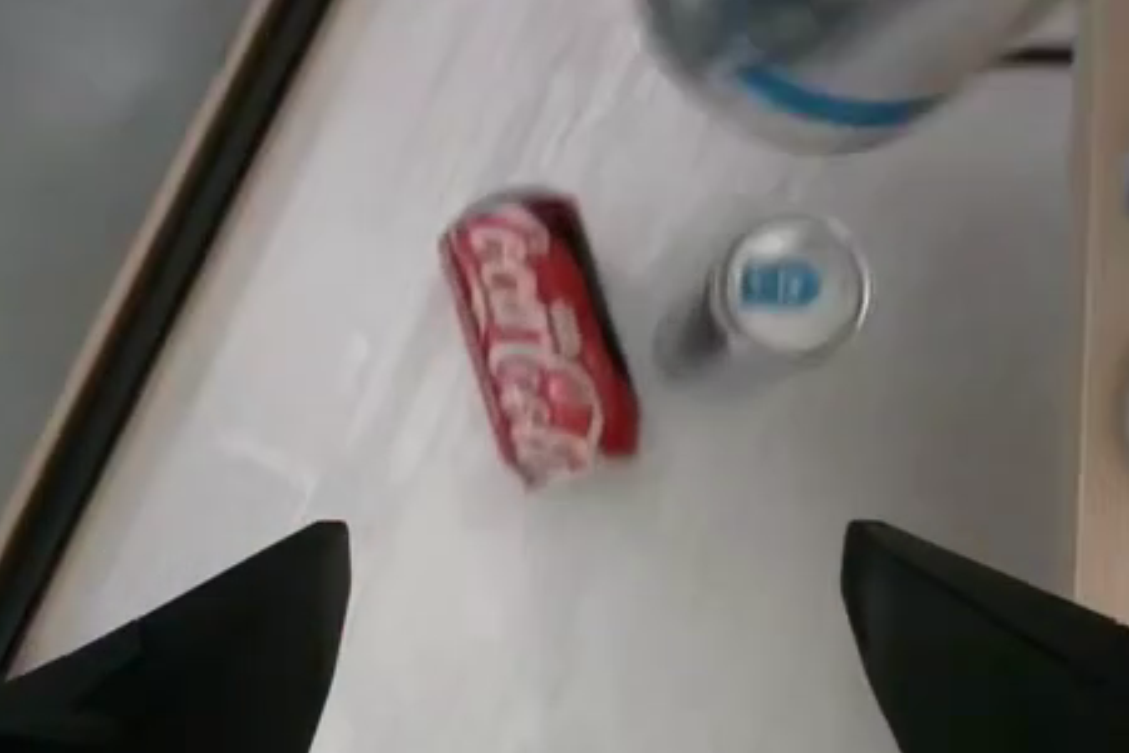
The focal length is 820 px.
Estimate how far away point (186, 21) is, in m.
1.302
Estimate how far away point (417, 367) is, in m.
0.400
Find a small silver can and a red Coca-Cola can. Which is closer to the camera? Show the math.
Small silver can: pixel (776, 307), depth ≈ 25.9 cm
Red Coca-Cola can: pixel (515, 249), depth ≈ 33.2 cm
Compare the depths: 25.9 < 33.2
Closer to the camera: small silver can
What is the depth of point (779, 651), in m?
0.385
